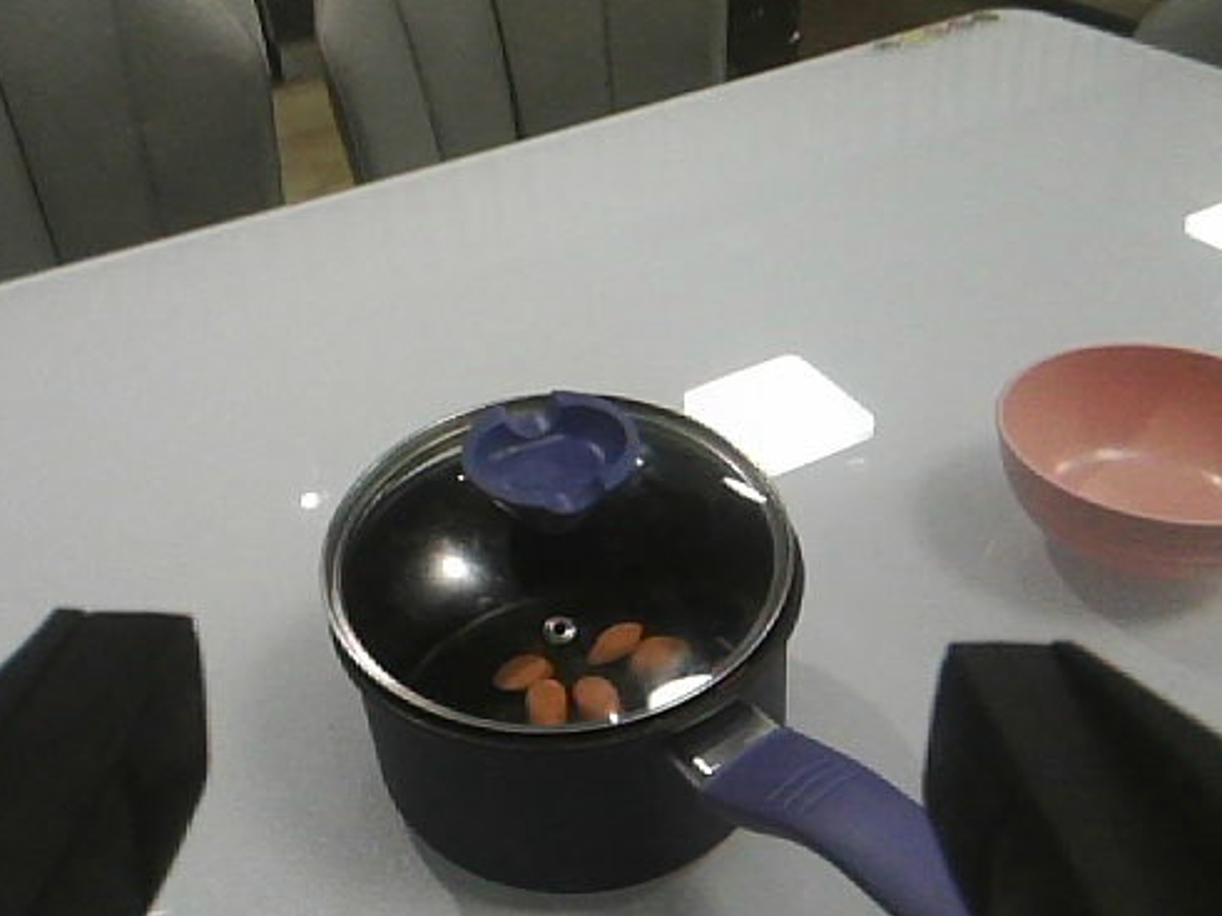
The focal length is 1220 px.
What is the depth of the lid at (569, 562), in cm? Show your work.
Real size ≈ 16.5 cm
Edges: (324, 562), (792, 562)
Size in pixels = 792 − 324 = 468 px
Depth = focal length × real size / size in pixels = 1220 × 16.5 / 468 = 43.0 cm
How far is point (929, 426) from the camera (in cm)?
62.4
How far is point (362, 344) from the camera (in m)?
0.74
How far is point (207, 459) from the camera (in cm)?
65.7
